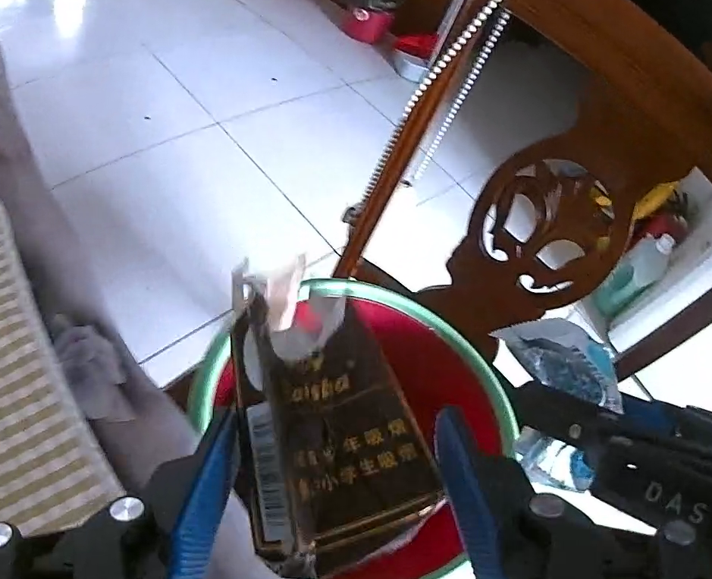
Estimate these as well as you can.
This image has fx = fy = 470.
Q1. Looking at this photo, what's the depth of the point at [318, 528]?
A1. 0.105 meters from the camera.

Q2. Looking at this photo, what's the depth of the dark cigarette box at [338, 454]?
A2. 0.114 meters from the camera.

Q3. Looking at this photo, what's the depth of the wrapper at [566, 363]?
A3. 0.197 meters from the camera.

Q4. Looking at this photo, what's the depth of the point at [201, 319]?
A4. 1.031 meters from the camera.

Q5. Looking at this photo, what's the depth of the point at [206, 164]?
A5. 1.285 meters from the camera.

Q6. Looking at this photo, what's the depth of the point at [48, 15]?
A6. 1.502 meters from the camera.

